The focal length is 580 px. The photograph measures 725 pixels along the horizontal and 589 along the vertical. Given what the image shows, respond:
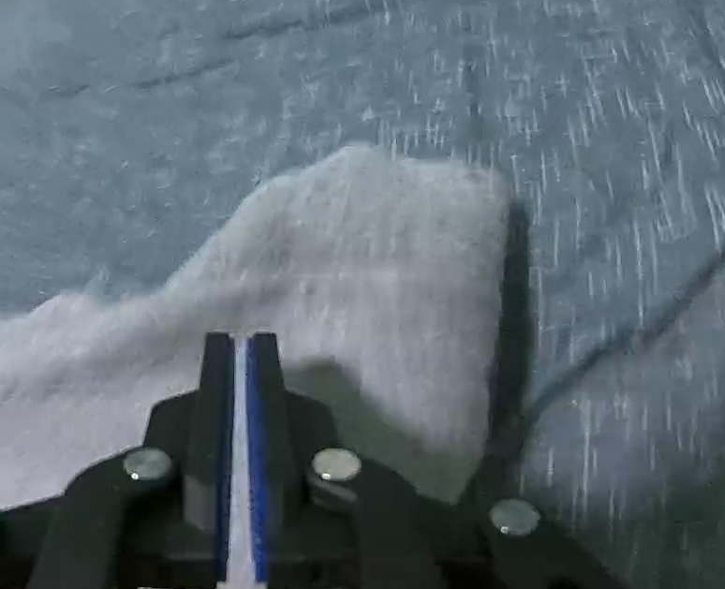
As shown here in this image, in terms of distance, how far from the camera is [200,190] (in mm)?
265

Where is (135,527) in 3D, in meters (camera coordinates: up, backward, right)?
(-0.034, -0.071, -0.029)

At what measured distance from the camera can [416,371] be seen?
14.7cm

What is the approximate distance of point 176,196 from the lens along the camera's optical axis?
0.887 feet

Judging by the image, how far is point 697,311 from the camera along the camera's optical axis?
16.8 centimetres

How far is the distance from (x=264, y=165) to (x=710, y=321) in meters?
0.199

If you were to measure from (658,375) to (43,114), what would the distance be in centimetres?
40.7

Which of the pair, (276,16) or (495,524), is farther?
(276,16)

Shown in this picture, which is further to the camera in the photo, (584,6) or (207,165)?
(207,165)

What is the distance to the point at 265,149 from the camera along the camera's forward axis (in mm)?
259

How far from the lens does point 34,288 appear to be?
28.6 centimetres

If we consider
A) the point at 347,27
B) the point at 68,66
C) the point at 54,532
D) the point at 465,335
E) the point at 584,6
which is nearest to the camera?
the point at 54,532

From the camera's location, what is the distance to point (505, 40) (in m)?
0.231

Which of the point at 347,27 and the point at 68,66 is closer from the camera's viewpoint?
the point at 347,27

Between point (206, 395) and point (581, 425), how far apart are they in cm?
12.6

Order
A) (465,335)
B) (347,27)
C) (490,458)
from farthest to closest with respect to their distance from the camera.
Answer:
(347,27) → (490,458) → (465,335)

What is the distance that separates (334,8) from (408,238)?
181mm

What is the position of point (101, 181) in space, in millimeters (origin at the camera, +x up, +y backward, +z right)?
(63, -297, -147)

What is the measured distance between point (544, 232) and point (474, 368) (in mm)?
70

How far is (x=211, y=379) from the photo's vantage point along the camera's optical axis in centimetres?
10.8

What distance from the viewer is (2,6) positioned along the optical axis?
1.626ft

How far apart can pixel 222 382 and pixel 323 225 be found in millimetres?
63

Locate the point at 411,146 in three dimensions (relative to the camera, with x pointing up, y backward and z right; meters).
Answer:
(0.060, -0.230, 0.021)
